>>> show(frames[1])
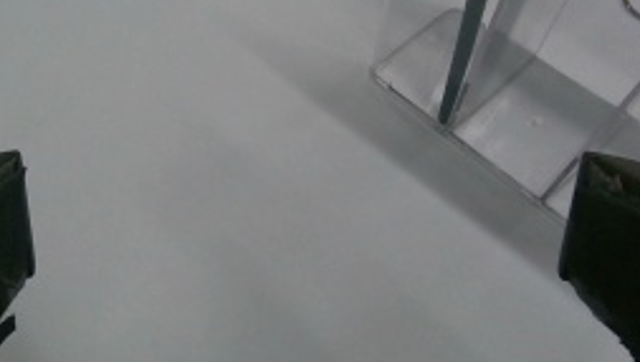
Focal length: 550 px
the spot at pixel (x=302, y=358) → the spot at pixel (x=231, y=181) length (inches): 2.7
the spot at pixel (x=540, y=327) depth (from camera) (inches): 7.5
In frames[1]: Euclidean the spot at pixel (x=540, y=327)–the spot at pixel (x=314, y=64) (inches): 5.1
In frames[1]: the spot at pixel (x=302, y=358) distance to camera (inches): 7.1
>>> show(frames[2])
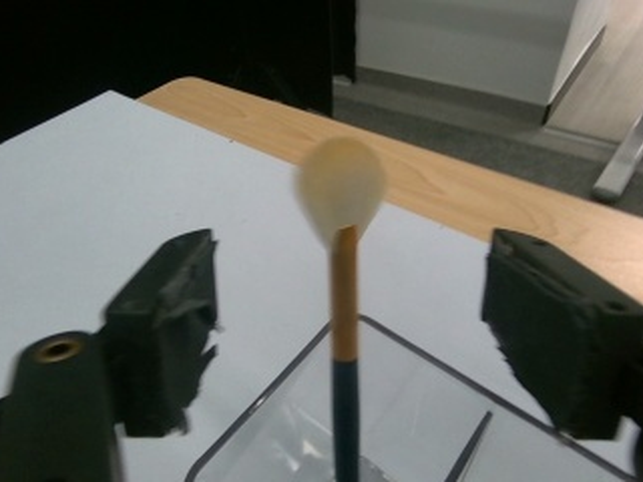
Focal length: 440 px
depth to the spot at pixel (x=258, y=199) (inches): 12.6
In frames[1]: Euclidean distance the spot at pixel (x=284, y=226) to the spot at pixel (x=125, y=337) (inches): 2.6
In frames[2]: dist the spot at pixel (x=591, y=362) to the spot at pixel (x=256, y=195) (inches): 10.9
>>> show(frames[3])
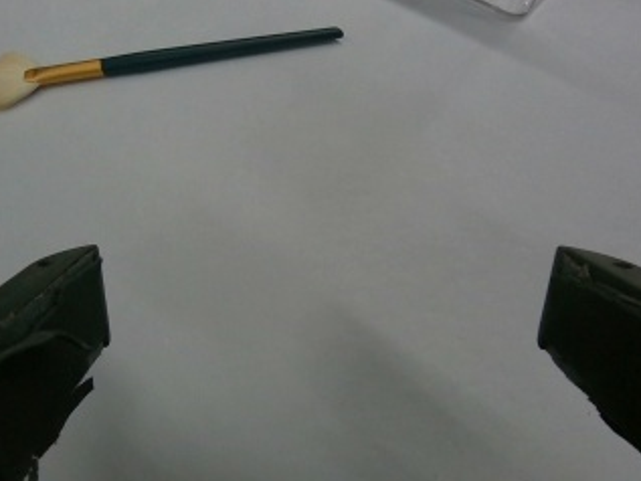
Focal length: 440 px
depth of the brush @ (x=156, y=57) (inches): 7.5
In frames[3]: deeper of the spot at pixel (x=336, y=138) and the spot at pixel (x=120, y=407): spot at pixel (x=336, y=138)
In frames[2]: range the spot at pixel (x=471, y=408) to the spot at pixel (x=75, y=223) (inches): 11.4
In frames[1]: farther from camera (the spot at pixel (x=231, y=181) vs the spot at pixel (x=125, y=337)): spot at pixel (x=231, y=181)
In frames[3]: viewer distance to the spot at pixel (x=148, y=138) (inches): 7.1
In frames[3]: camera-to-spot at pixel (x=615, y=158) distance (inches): 7.2
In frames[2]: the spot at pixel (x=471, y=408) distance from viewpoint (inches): 8.0
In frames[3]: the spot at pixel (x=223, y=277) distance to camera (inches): 6.2
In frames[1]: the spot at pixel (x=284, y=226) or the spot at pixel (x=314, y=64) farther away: spot at pixel (x=314, y=64)
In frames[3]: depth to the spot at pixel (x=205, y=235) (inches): 6.4
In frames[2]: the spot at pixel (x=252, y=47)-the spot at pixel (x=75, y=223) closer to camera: spot at pixel (x=75, y=223)
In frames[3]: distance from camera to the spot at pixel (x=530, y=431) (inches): 5.6
